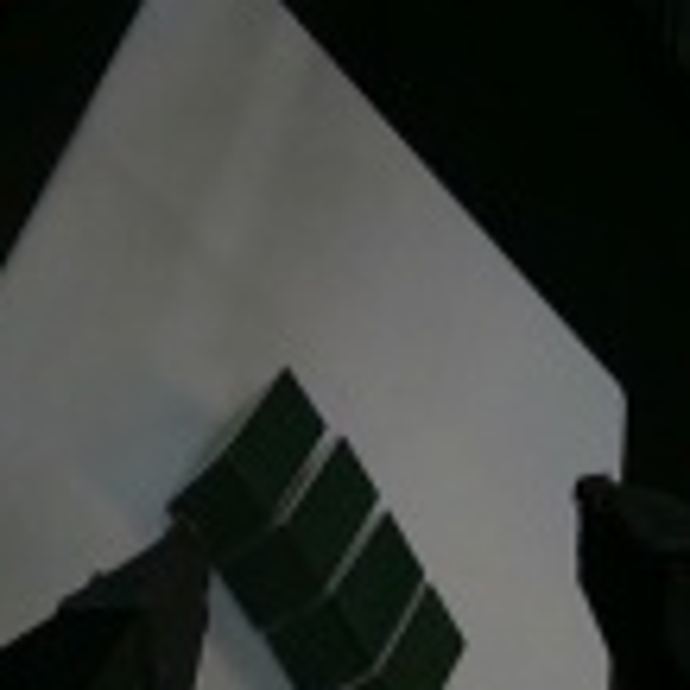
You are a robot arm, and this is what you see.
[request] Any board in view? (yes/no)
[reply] Yes
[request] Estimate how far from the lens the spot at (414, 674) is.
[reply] Around 12.3in
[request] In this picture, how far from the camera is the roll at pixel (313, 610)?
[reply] Around 12.1in
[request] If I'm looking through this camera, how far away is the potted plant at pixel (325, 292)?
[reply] Not visible
